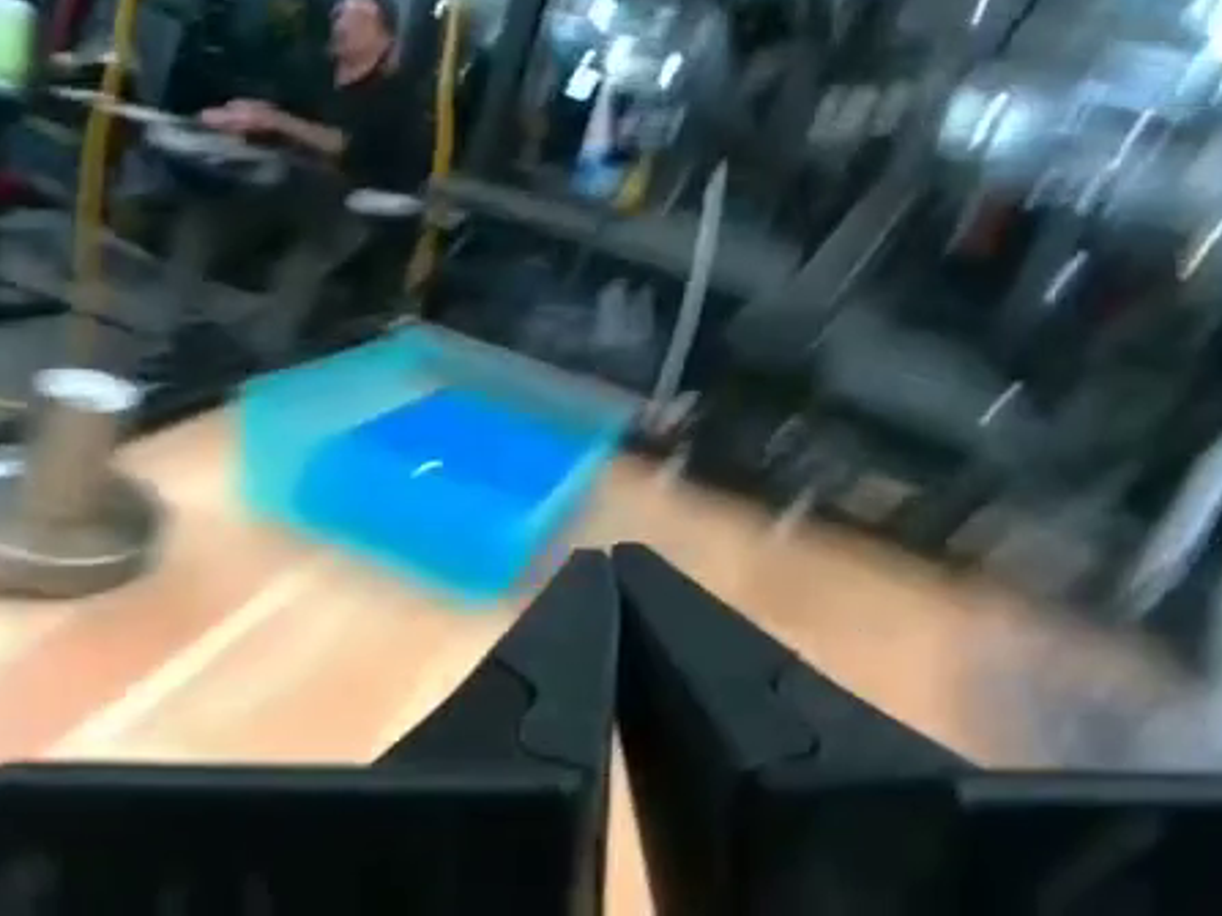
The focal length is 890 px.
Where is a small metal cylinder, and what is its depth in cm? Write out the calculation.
Pixel: (86, 400)
Edges: (68, 523), (91, 371)
Apparent span = √((91 - 68)² + (523 - 371)²) = 154 px
Actual span ≈ 7.0 cm
Distance from the camera = focal length · actual span / apparent span = 890 · 7.0 / 154 = 40.5 cm
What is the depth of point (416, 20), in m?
2.755
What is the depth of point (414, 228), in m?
2.114
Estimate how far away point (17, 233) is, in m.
3.535
